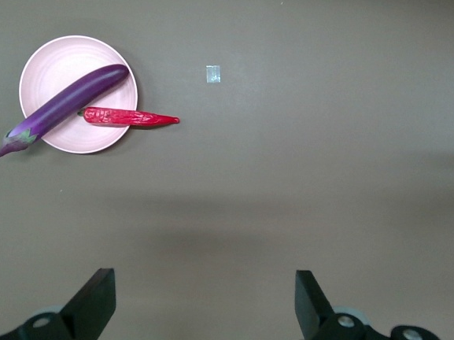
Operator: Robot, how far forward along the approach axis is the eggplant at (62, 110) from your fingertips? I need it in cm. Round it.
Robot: approximately 35 cm
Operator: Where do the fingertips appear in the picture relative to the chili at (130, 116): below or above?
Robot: below
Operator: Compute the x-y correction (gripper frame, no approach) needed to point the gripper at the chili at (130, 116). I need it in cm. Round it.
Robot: 15 cm left / 11 cm up
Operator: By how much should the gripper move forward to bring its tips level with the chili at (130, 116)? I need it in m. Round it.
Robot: approximately 0.36 m
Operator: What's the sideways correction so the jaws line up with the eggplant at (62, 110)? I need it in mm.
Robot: 259 mm left
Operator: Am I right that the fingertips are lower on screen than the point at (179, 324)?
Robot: no
